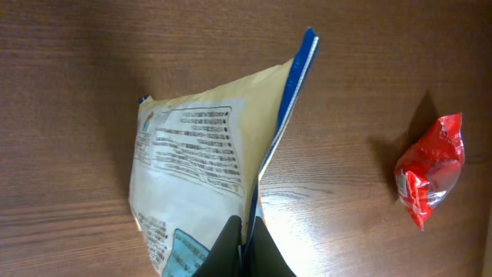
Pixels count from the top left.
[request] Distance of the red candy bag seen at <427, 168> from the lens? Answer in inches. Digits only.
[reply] 13.5
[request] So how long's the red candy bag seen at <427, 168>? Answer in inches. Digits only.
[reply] 5.8
